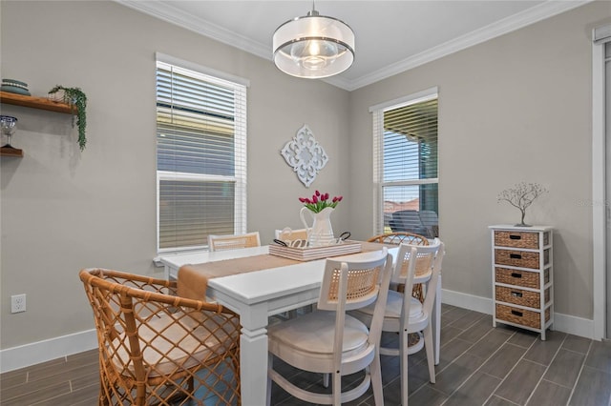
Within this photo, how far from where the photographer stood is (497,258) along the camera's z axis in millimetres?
2758

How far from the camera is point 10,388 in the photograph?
1903 mm

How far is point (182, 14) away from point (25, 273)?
97.6 inches

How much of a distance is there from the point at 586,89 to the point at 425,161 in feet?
5.05

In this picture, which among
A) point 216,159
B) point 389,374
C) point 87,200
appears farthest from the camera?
point 216,159

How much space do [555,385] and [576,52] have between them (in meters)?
2.63

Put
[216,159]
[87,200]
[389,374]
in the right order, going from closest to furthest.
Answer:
[389,374]
[87,200]
[216,159]

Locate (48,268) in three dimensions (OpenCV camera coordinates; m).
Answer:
(-1.88, 0.48, 2.26)

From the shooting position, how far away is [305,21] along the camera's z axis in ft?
5.90

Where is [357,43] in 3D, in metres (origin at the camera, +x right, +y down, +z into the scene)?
(0.57, -1.76, 3.40)

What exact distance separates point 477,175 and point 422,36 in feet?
5.20

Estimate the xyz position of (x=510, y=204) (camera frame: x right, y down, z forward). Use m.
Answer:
(1.98, 0.01, 2.98)

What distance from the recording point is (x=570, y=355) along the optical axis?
88.9 inches

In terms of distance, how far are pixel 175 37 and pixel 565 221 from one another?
387cm

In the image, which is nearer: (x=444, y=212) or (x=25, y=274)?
(x=25, y=274)

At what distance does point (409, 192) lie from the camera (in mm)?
3934

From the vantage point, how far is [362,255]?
2027mm

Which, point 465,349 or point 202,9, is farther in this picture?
point 202,9

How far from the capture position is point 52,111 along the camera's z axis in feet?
7.30

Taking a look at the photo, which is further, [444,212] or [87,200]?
[444,212]

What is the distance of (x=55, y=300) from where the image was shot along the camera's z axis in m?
2.29

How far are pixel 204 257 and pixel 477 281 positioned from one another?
2781 mm

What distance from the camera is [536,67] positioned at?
285 centimetres
